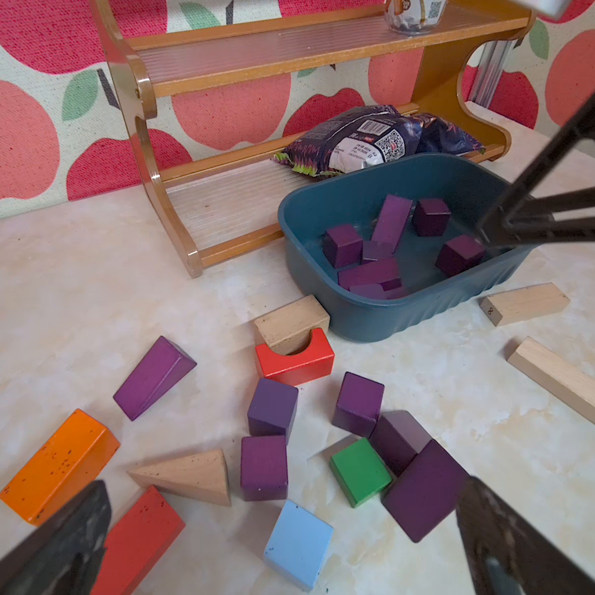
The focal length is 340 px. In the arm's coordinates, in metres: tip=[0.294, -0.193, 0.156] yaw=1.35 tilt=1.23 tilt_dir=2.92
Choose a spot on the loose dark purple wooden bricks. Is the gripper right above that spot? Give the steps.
Loose dark purple wooden bricks: pixel (273, 406)
Going straight down, the gripper lands at: (278, 565)
Offset right in the image ≈ -0.003 m
Offset up in the image ≈ 0.083 m
Image right, in the arm's axes = (cos(yaw), sin(yaw)) = (cos(1.35), sin(1.35)) = (0.219, 0.976)
Image up, in the arm's axes = (-sin(yaw), cos(yaw)) = (-0.976, 0.219)
Move = offset right * image right + offset up * image up = -0.003 * (0.219, 0.976) + 0.083 * (-0.976, 0.219) = (-0.082, 0.015) m
Target = tip + move = (0.294, -0.193) + (-0.082, 0.015) = (0.212, -0.178) m
Distance to move = sqrt((-0.082)^2 + 0.015^2) = 0.083 m
Lined up (within 0.02 m)? 0.083 >= 0.02, so no
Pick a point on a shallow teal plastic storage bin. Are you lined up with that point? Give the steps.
Shallow teal plastic storage bin: pixel (378, 317)
Going straight down, the gripper lands at: (278, 565)
Offset right in the image ≈ 0.076 m
Offset up in the image ≈ 0.143 m
Image right, in the arm's axes = (cos(yaw), sin(yaw)) = (cos(1.35), sin(1.35)) = (0.219, 0.976)
Image up, in the arm's axes = (-sin(yaw), cos(yaw)) = (-0.976, 0.219)
Move = offset right * image right + offset up * image up = 0.076 * (0.219, 0.976) + 0.143 * (-0.976, 0.219) = (-0.123, 0.105) m
Target = tip + move = (0.294, -0.193) + (-0.123, 0.105) = (0.171, -0.088) m
Distance to move = sqrt((-0.123)^2 + 0.105^2) = 0.162 m
Lined up (within 0.02 m)? 0.162 >= 0.02, so no
